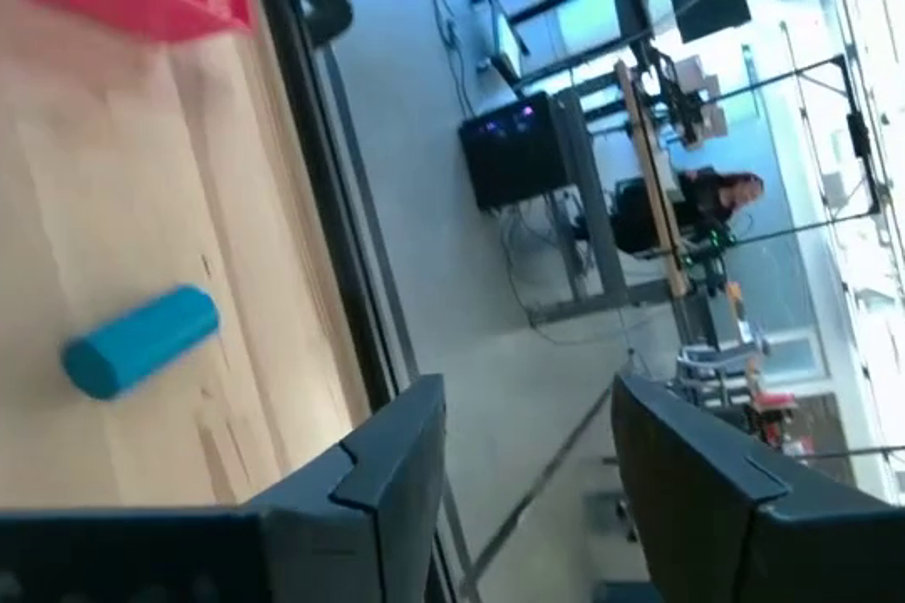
Prompt: Side of the red tray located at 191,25 with respect to the end effector: left or right?
Response: To line up with the red tray, the gripper must shift left.

Prompt: Estimate how far from the lens the red tray is. Report lengths in millimetres.
Response: The camera sees the red tray at a depth of 292mm.

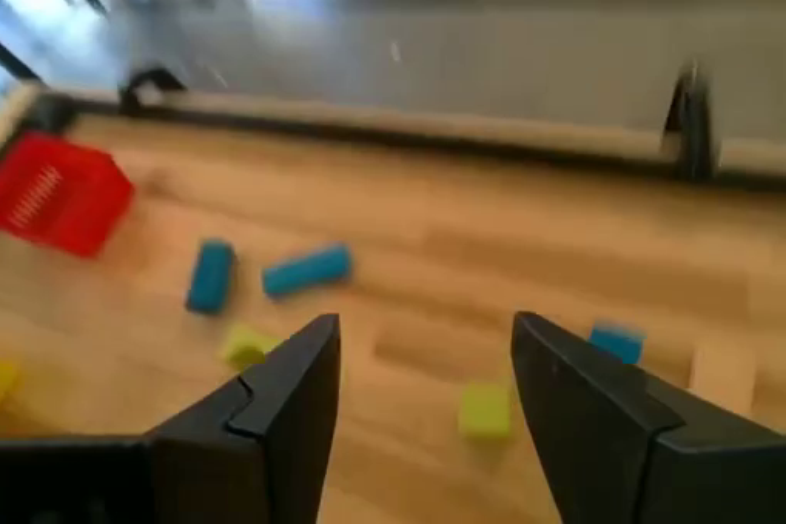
Prompt: Side of the blue cylinder located at 322,267 with respect to the end effector: left or right?
Response: To line up with the blue cylinder located at 322,267, the gripper must shift left.

Prompt: Estimate how far from the lens the blue cylinder located at 322,267 is. Report lengths in millimetres.
Response: The camera sees the blue cylinder located at 322,267 at a depth of 411mm.

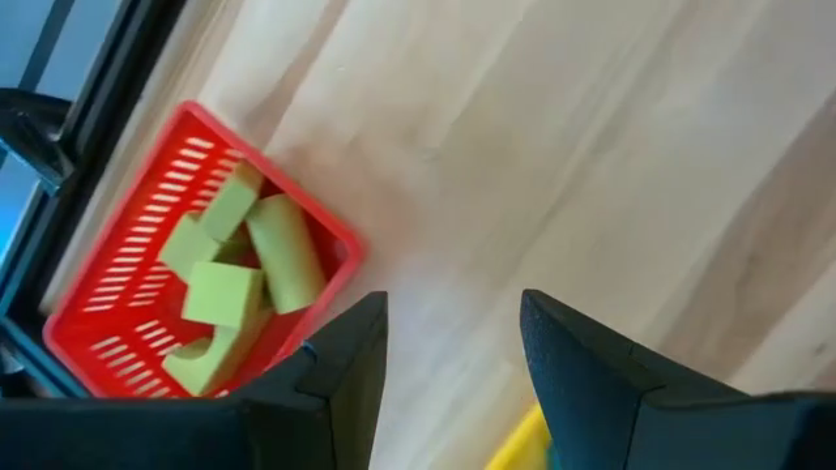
Prompt: Side of the light green block located at 282,243 with respect to the end effector: left or right?
Response: To line up with the light green block located at 282,243, the gripper must shift left.

Prompt: Estimate how far from the lens the light green block located at 282,243 is. Report lengths in millimetres.
Response: The camera sees the light green block located at 282,243 at a depth of 224mm.

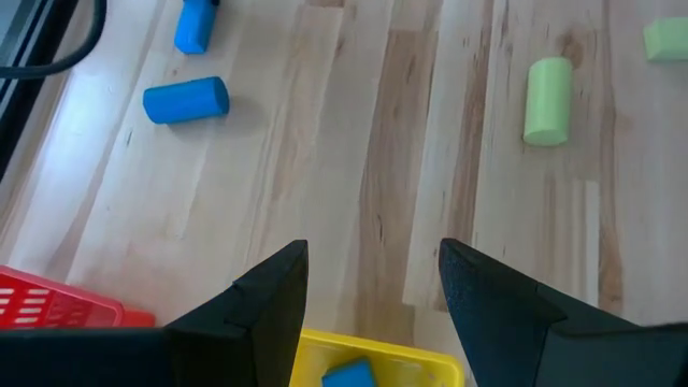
Prompt: Side of the long blue block located at 197,17 with respect to the end effector: left or right?
Response: To line up with the long blue block located at 197,17, the gripper must shift left.

Prompt: Estimate how far from the lens the blue cylinder located at 195,100 is. Report lengths in millimetres.
Response: The camera sees the blue cylinder located at 195,100 at a depth of 282mm.

